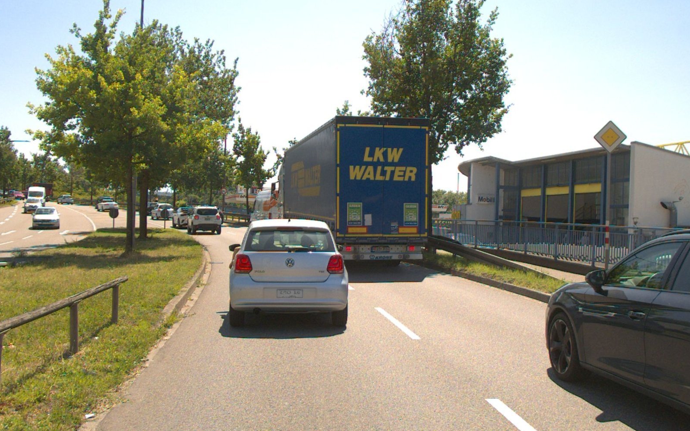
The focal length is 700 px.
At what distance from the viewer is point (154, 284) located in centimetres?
1344

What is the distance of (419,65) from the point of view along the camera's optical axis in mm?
25026

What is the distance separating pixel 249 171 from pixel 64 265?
41028mm

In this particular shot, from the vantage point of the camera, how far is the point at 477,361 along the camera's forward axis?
746 cm

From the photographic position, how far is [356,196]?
1847 cm

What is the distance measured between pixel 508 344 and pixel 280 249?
12.3 ft

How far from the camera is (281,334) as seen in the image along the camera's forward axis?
9190 mm

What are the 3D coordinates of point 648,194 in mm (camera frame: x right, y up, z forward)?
(15974, 1070, 36814)

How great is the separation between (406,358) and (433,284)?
8.12 m

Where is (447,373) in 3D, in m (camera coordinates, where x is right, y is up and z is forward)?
(1.02, -1.50, 6.97)

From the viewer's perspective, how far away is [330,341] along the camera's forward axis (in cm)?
863

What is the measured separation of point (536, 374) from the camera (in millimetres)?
6972

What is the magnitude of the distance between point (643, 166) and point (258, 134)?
3331 cm

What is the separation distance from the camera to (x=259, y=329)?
9.44 m

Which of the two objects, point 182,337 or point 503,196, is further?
point 503,196

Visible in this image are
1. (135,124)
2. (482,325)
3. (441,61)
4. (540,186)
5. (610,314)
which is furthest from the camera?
(540,186)

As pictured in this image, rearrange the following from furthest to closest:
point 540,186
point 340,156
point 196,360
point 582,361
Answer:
point 540,186
point 340,156
point 196,360
point 582,361

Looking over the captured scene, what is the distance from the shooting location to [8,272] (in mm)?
16423

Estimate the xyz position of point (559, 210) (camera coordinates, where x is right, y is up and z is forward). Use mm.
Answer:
(15445, 369, 50323)

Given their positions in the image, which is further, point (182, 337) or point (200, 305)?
point (200, 305)

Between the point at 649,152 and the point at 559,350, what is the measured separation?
33315mm

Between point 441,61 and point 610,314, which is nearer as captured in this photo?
point 610,314

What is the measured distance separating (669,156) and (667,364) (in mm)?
35610
